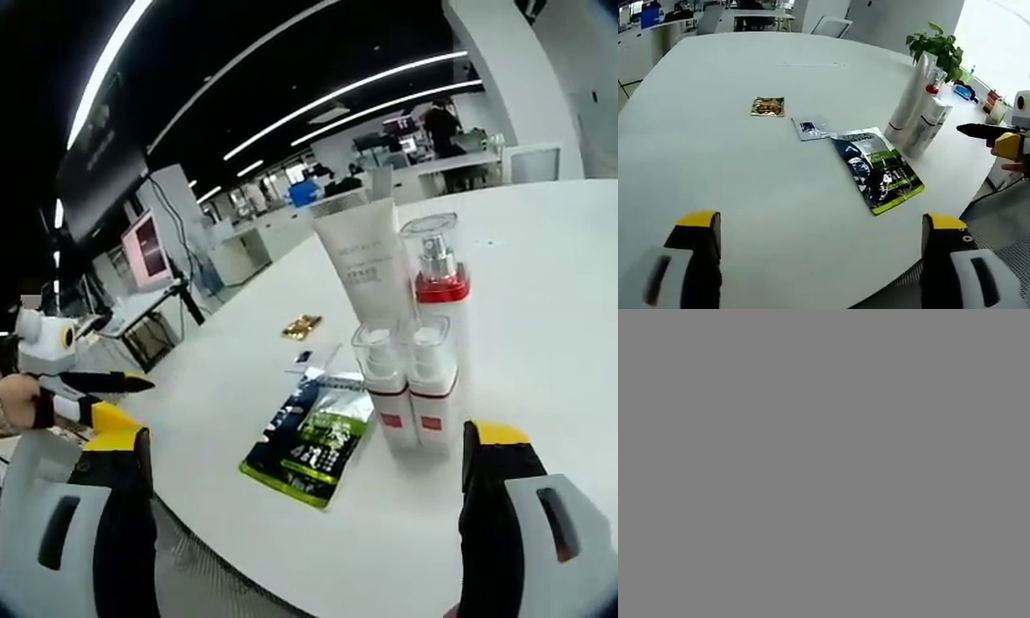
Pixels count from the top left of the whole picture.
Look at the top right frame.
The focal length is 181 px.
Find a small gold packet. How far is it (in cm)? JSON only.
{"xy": [769, 107], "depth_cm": 34.7}
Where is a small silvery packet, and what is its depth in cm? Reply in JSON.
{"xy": [811, 129], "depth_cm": 32.5}
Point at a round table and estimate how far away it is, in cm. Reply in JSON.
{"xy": [697, 153], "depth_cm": 22.5}
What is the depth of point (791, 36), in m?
0.92
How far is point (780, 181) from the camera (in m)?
0.23
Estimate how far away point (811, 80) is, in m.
0.48
